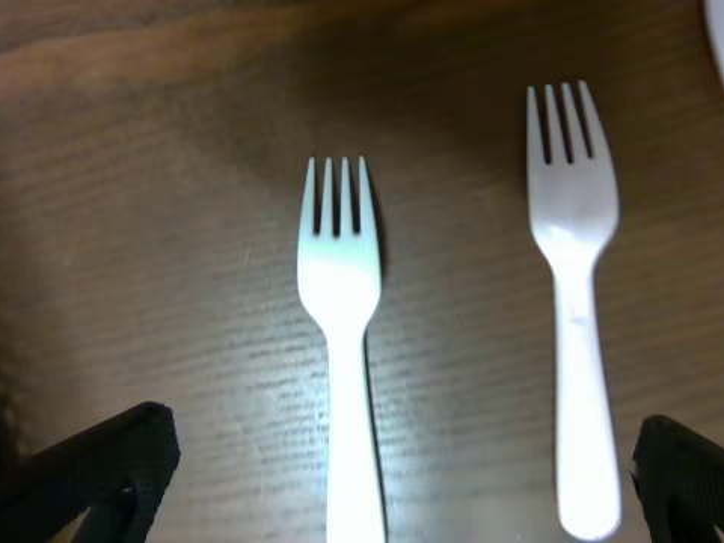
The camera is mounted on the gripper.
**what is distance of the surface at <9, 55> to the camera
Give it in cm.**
Somewhere near 15.6 centimetres.

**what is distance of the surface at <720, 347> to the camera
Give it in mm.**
Approximately 156 millimetres.

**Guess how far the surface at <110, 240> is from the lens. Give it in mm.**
Roughly 168 millimetres.

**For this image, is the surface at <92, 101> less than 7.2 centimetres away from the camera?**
No

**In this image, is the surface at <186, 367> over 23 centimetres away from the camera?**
No

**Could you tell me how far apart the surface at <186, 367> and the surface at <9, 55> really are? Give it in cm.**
It comes to 11.1 centimetres.

